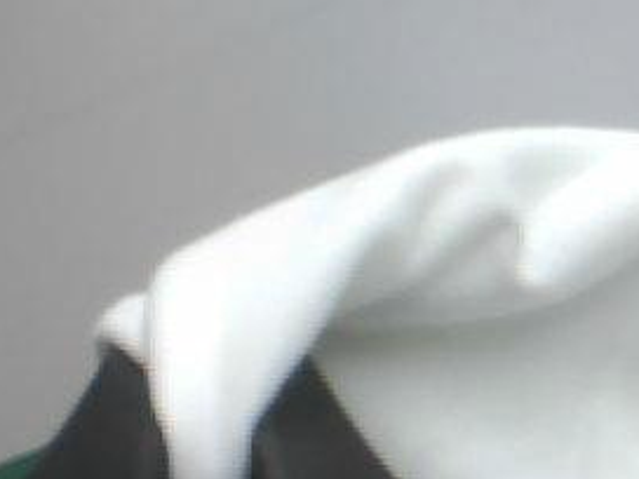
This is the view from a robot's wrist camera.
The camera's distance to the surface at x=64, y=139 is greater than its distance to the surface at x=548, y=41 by 0.51 m.
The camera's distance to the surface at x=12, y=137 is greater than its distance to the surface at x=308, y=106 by 0.44 m.
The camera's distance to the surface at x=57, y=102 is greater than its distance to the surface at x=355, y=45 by 0.38 m.
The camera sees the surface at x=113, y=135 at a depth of 2.60 m.
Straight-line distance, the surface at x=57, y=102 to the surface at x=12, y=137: 0.14 m.
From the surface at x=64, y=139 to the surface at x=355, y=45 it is 0.74 m.
